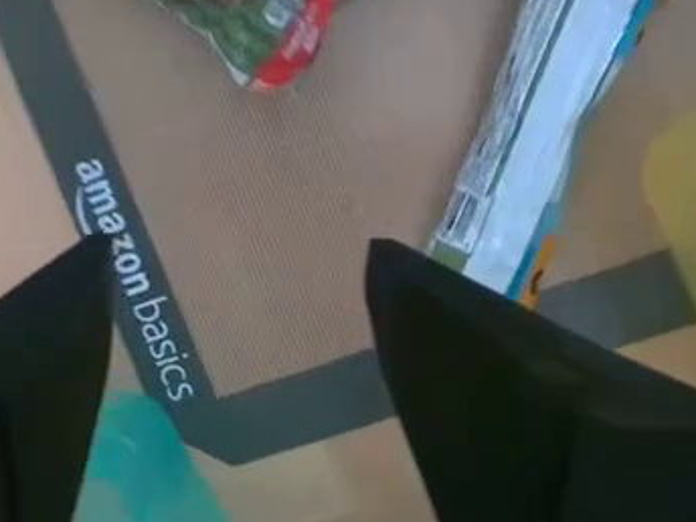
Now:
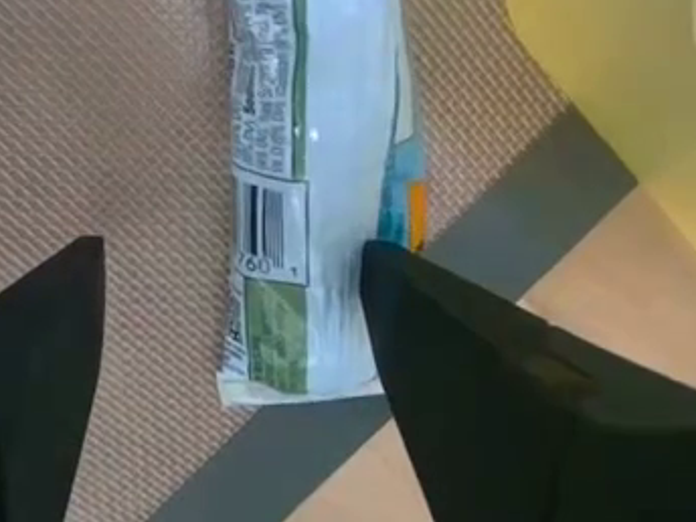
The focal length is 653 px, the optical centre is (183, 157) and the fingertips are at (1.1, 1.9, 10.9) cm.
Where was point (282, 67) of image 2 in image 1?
[503, 138]
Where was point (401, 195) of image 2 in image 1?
[540, 237]
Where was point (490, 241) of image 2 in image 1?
[590, 307]
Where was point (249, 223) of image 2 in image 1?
[453, 212]
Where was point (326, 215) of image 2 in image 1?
[495, 223]
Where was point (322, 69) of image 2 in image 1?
[522, 148]
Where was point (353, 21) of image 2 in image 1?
[546, 130]
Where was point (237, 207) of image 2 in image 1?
[449, 203]
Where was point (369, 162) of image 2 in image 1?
[530, 205]
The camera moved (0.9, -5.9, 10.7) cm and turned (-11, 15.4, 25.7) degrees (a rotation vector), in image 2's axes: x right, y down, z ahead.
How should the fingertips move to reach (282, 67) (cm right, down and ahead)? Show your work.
Match in image 1: (503, 138)
Lens distortion: small
With the camera's turn undone = (503, 138) rotated by (11, -15.4, -25.7) degrees = (256, -74)
Disparity in y = -74 − 67 = -141 px
Pixels from centre = -74 − 157 = -231 px
Depth = (focal length × move down − pixels from centre × move ahead) / disparity = (653 × (-5.9) − (-231) × 10.7) / (-141) = (-3852.7 − (-2471.7)) / (-141) = -1381 / (-141) = 9.8 cm
Right of the camera = (x − centre x) × depth / focal length = (282 − 183) × 9.8 / 653 = 1.5 cm
Down from the camera = (y − centre y) × depth / focal length = (67 − 157) × 9.8 / 653 = -1.4 cm
Offset = (right, down, depth) − fingertips = (1.5, -1.4, 9.8) − (1.1, 1.9, 10.9) = (0.4, -3.3, -1.1) cm
Between the fingers? no
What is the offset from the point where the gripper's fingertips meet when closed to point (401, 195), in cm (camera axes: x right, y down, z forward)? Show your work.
Match in image 1: (540, 237)
Lens distortion: small
With the camera's turn undone = (540, 237) rotated by (11, -15.4, -25.7) degrees = (318, 1)
Disparity in y = 1 − 195 = -194 px
Pixels from centre = 1 − 157 = -156 px
Depth = (focal length × move down − pixels from centre × move ahead) / disparity = (653 × (-5.9) − (-156) × 10.7) / (-194) = (-3852.7 − (-1669.2)) / (-194) = -2183.5 / (-194) = 11.3 cm
Right of the camera = (x − centre x) × depth / focal length = (401 − 183) × 11.3 / 653 = 3.8 cm
Down from the camera = (y − centre y) × depth / focal length = (195 − 157) × 11.3 / 653 = 0.7 cm
Offset = (right, down, depth) − fingertips = (3.8, 0.7, 11.3) − (1.1, 1.9, 10.9) = (2.7, -1.2, 0.4) cm
Between the fingers? maybe
